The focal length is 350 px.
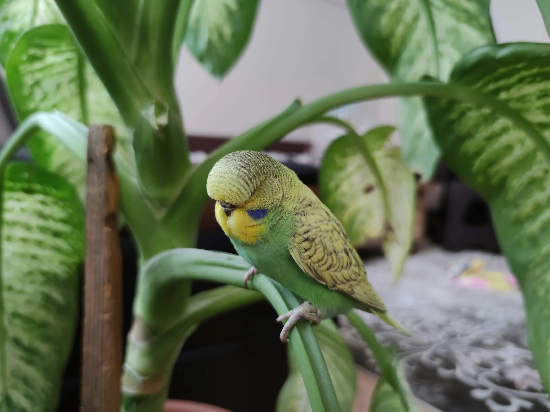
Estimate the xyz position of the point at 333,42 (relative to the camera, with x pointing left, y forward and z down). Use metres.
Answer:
(-0.39, 2.31, -1.09)

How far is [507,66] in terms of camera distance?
11.8 inches

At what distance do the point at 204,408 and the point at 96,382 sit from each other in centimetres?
23

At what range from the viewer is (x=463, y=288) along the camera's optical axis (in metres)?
1.53

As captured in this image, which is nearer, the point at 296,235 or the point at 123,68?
the point at 296,235

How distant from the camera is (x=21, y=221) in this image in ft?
1.24

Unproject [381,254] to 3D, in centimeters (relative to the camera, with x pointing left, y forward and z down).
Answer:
(-62, 201, 28)

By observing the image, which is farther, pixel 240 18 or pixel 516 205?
pixel 240 18

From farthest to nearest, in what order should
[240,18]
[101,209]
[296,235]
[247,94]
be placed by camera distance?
[247,94]
[240,18]
[101,209]
[296,235]

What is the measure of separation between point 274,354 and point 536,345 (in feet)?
1.97

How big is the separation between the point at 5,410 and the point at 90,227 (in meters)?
0.24

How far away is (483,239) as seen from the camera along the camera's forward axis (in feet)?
6.89

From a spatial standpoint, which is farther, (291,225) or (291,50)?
(291,50)

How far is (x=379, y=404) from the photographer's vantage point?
1.04 feet

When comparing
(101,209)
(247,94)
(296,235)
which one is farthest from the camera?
(247,94)

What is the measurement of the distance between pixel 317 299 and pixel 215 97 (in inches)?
78.4

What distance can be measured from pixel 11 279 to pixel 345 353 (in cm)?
38

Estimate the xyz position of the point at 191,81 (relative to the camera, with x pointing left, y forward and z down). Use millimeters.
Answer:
(458, 1904, -687)

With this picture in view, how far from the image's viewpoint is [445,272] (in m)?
1.77

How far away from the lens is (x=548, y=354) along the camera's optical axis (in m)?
0.24

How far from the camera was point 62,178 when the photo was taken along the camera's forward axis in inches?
15.7

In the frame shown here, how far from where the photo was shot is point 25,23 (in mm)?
437

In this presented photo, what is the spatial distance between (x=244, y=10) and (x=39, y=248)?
16.7 inches
